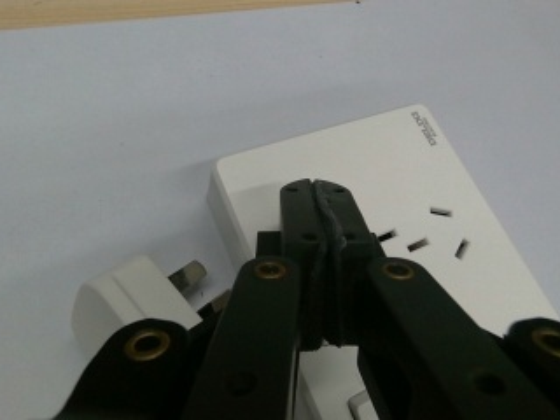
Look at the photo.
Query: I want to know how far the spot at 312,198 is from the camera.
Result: Roughly 9.4 cm.
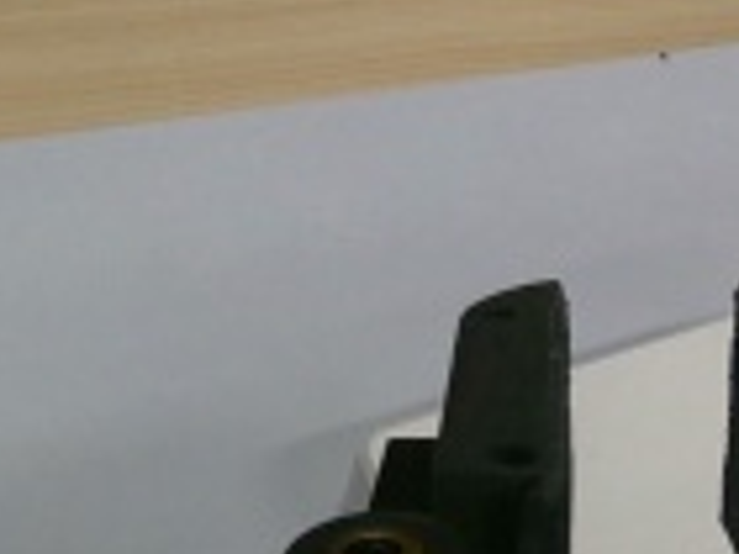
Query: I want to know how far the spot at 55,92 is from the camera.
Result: Roughly 26.4 cm.
